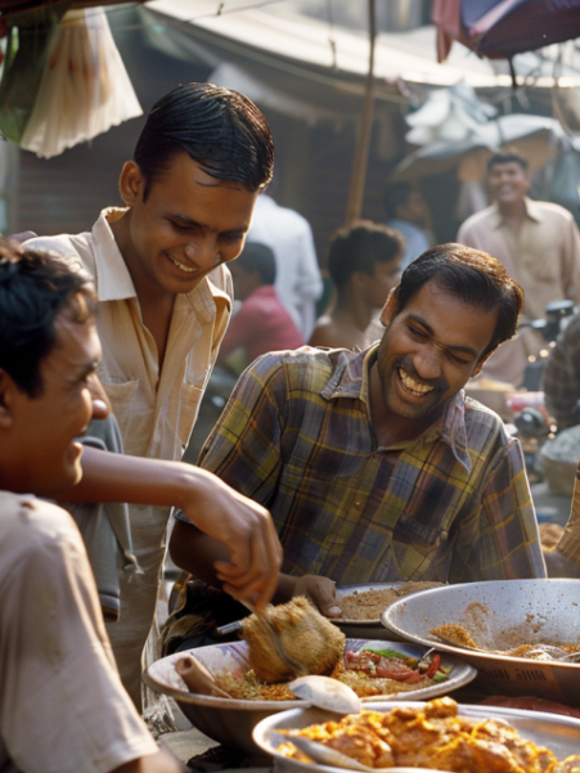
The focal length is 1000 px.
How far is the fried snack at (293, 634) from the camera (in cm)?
203.3
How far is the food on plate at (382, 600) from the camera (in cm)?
247.3
